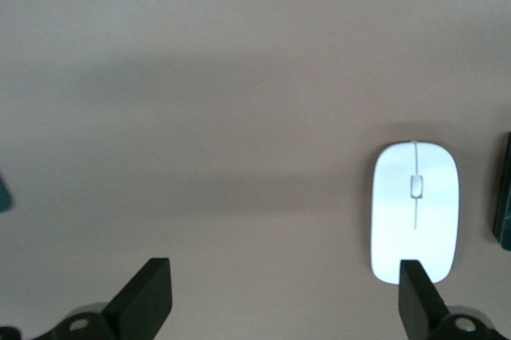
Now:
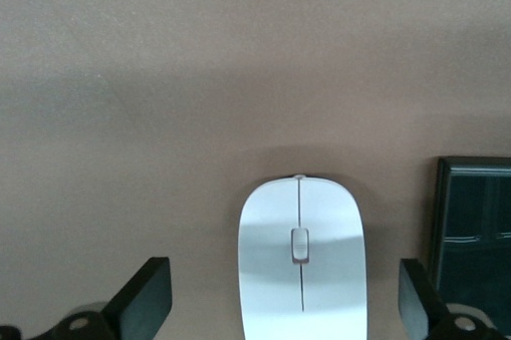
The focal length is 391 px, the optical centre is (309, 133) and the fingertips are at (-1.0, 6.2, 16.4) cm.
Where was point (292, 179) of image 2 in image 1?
[409, 142]
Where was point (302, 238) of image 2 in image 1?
[418, 182]
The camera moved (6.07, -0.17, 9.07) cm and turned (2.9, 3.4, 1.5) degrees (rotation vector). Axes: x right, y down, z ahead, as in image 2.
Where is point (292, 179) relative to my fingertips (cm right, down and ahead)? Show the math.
Match in image 1: (409, 142)
Lens distortion: small
With the camera's turn undone = (409, 142) rotated by (-2.9, -3.4, -1.5) degrees = (385, 159)
Disparity in x = 385 - 292 = 93 px
Pixels from centre = 385 - 309 = 76 px
Depth = (focal length · move right - pixels from centre · move ahead) / disparity = (391 · 6.07 - 76 · 9.07) / 93 = (2373.37 - 689.32) / 93 = 1684.05 / 93 = 18.1 cm
Right of the camera = (x - centre x) · depth / focal length = (292 - 309) · 18.1 / 391 = -0.8 cm
Down from the camera = (y - centre y) · depth / focal length = (179 - 133) · 18.1 / 391 = 2.1 cm
Offset = (right, down, depth) - fingertips = (-0.8, 2.1, 18.1) - (-1.0, 6.2, 16.4) = (0.2, -4.1, 1.7) cm
Would the fingertips close on that exact spot? no
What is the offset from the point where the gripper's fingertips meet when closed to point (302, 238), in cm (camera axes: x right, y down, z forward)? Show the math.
Match in image 1: (418, 182)
Lens distortion: small
With the camera's turn undone = (418, 182) rotated by (-2.9, -3.4, -1.5) degrees = (396, 199)
Disparity in x = 396 - 302 = 94 px
Pixels from centre = 396 - 309 = 87 px
Depth = (focal length · move right - pixels from centre · move ahead) / disparity = (391 · 6.07 - 87 · 9.07) / 94 = (2373.37 - 789.09) / 94 = 1584.28 / 94 = 16.9 cm
Right of the camera = (x - centre x) · depth / focal length = (302 - 309) · 16.9 / 391 = -0.3 cm
Down from the camera = (y - centre y) · depth / focal length = (238 - 133) · 16.9 / 391 = 4.5 cm
Offset = (right, down, depth) - fingertips = (-0.3, 4.5, 16.9) - (-1.0, 6.2, 16.4) = (0.7, -1.7, 0.5) cm
Would the fingertips close on that exact spot? maybe
